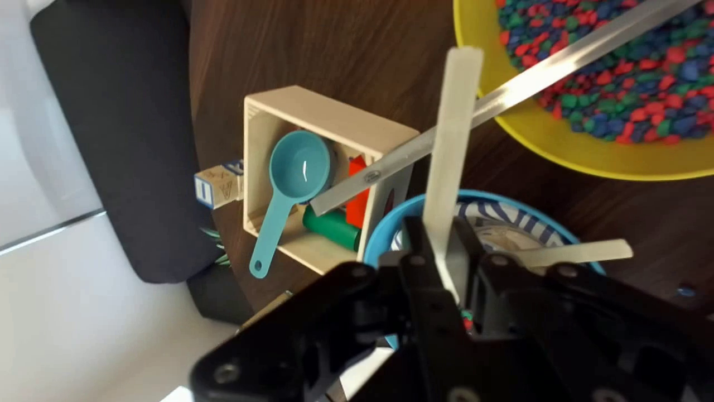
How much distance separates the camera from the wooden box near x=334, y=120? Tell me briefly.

It's roughly 31.5 cm from the lens.

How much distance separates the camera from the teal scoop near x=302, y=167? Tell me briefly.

It's roughly 37.2 cm from the lens.

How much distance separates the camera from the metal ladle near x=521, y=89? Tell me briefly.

It's roughly 21.0 cm from the lens.

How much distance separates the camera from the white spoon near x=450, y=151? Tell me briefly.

It's roughly 14.4 cm from the lens.

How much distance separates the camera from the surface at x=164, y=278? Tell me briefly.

It's roughly 141.8 cm from the lens.

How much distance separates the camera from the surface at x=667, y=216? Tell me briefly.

It's roughly 25.7 cm from the lens.

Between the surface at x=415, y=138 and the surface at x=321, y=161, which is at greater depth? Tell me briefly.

The more distant is the surface at x=321, y=161.

